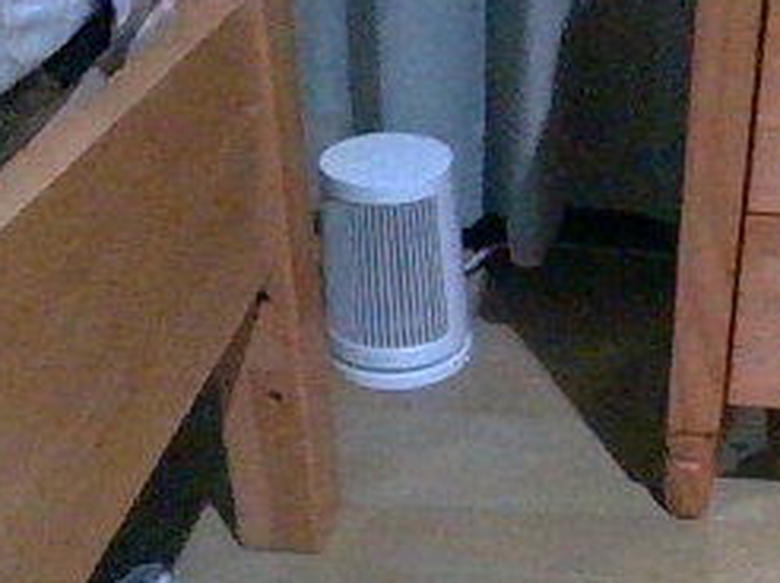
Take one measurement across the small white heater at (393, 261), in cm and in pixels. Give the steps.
Actual size ≈ 21.7 cm
Opposite edges: (382, 138), (405, 387)
Apparent size = √((405 − 382)² + (387 − 138)²) = 250 px
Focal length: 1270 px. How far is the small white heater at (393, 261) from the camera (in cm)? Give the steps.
Distance from the camera = focal length × actual size ÷ apparent size = 1270 × 21.7 ÷ 250 = 110.2 cm
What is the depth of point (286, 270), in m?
0.783
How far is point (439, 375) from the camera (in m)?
1.132
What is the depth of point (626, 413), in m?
1.074
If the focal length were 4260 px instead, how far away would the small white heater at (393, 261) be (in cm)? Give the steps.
Distance from the camera = focal length × actual size ÷ apparent size = 4260 × 21.7 ÷ 250 = 369.8 cm
